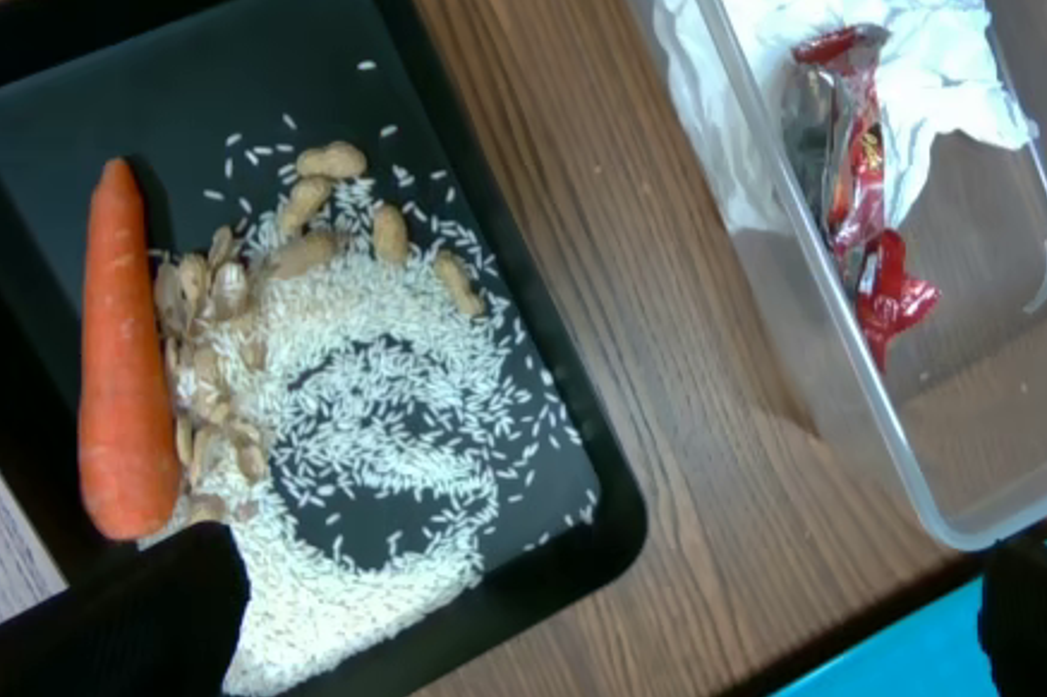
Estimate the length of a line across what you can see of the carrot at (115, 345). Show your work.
Real size ≈ 12.7 cm
Opposite edges: (98, 182), (137, 537)
Apparent size = √((137 − 98)² + (537 − 182)²) = 357 px
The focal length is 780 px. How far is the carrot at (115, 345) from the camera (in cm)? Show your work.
Distance = focal length × real size ÷ apparent size = 780 × 12.7 ÷ 357 = 27.7 cm
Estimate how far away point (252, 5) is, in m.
0.293
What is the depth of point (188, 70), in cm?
28.8
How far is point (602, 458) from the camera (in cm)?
32.8
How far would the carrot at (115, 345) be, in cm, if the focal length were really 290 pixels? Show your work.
Distance = focal length × real size ÷ apparent size = 290 × 12.7 ÷ 357 = 10.3 cm
